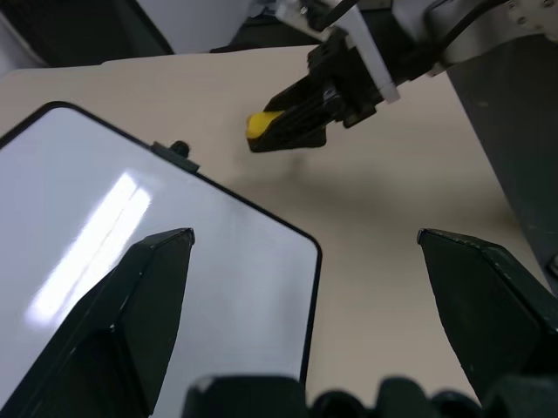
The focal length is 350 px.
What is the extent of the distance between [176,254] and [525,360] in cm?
7.8

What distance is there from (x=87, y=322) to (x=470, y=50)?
254 millimetres

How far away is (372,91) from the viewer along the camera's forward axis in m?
0.236

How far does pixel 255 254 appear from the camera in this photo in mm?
226

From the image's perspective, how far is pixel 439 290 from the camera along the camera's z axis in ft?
0.303

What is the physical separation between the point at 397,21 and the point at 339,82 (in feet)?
0.166

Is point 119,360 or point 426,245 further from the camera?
point 426,245

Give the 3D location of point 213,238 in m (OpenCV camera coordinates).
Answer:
(-0.042, 0.017, 0.217)

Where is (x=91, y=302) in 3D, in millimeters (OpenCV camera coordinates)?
(-34, 17, 62)

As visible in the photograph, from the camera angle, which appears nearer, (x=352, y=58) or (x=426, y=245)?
(x=426, y=245)

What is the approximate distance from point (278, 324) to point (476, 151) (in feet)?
0.895

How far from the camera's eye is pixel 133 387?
0.065m

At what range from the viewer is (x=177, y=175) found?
0.229 metres

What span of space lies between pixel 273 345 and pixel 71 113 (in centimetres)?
18.9

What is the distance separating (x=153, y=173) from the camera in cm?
22.0

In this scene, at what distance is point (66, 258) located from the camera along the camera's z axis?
6.67 inches

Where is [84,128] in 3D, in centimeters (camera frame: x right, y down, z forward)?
(-12.2, -5.2, 21.3)

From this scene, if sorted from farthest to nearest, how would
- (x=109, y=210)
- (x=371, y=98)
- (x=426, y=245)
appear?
(x=371, y=98), (x=109, y=210), (x=426, y=245)

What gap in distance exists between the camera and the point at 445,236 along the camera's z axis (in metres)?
0.091

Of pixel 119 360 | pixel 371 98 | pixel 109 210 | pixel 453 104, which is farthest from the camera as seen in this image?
pixel 453 104

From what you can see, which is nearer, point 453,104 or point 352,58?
point 352,58

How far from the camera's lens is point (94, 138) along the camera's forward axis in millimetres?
212
